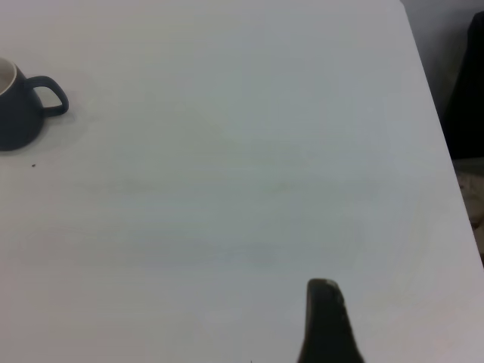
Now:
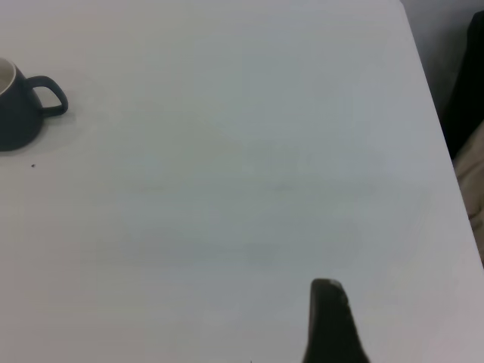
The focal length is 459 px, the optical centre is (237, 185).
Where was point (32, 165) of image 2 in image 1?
[33, 166]
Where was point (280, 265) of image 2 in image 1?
[281, 266]
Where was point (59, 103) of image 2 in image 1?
[59, 103]
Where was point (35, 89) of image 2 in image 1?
[35, 89]
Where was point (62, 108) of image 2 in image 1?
[62, 108]
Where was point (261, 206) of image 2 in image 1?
[261, 207]
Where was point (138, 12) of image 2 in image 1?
[138, 12]
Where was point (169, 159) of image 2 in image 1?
[169, 159]
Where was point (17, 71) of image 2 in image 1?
[18, 71]
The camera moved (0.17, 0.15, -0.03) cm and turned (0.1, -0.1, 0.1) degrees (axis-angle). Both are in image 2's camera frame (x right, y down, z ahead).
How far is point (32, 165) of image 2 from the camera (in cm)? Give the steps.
Match in image 1: (33, 166)
Lens distortion: small
With the camera's turn undone = (33, 166) rotated by (-0.1, 0.1, -0.1) degrees = (34, 167)
Parallax in x = 34 - 32 = 2 px, too small to triangulate
Depth by eye ≈ 56.0 cm
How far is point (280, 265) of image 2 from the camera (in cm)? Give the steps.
Match in image 1: (281, 266)
Lens distortion: small
With the camera's turn undone = (281, 266) rotated by (-0.1, 0.1, -0.1) degrees = (282, 267)
Parallax in x = 282 - 280 = 2 px, too small to triangulate
Depth by eye ≈ 49.8 cm
